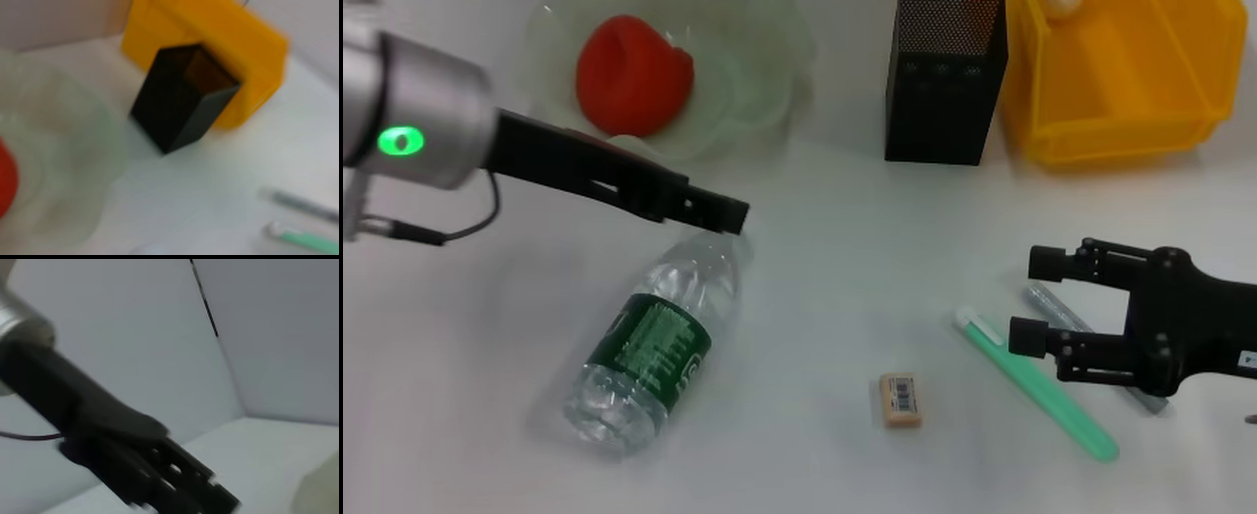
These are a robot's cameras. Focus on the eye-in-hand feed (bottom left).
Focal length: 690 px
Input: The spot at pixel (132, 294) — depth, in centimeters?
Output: I'd say 94.1 centimeters.
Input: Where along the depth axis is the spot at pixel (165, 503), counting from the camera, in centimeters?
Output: I'd estimate 38.9 centimeters.
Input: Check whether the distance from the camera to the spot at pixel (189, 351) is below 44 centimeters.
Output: nope
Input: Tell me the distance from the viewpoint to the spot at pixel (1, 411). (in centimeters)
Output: The camera is 89.1 centimeters from the spot at pixel (1, 411).
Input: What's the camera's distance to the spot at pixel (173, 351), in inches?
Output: Close to 38.1 inches.
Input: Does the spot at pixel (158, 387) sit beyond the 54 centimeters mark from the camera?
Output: yep
